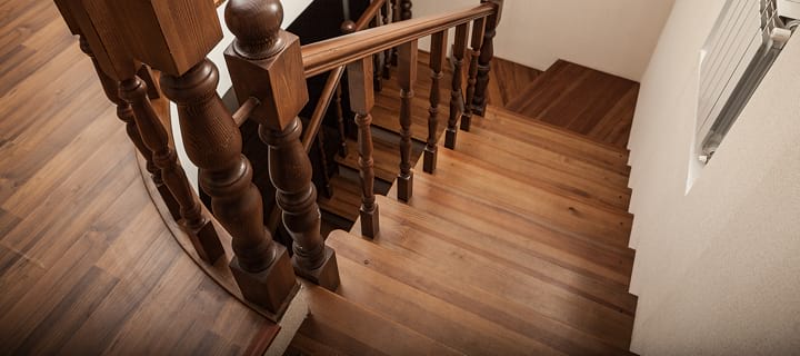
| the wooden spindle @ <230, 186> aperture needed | 10 cm. |
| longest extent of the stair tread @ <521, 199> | 92 cm. |
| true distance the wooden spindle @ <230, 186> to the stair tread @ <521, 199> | 154 cm. |
